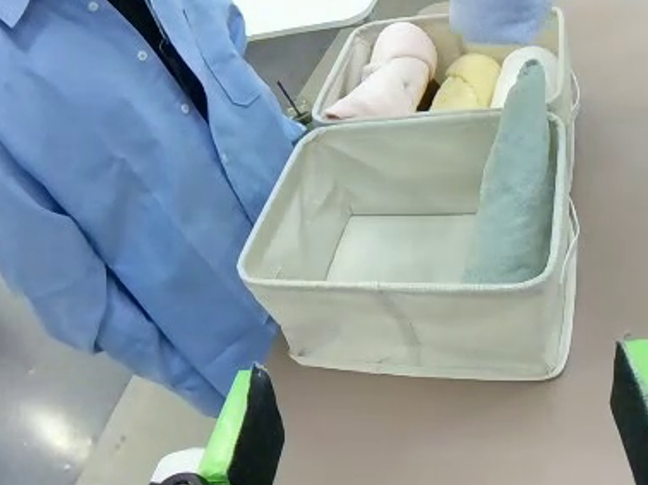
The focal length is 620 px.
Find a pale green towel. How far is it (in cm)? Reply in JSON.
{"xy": [511, 240], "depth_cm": 53.6}
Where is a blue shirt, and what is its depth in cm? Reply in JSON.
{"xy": [112, 203], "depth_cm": 64.5}
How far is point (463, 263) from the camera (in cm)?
65.8
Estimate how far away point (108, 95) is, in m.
0.608
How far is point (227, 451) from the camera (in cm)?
10.3
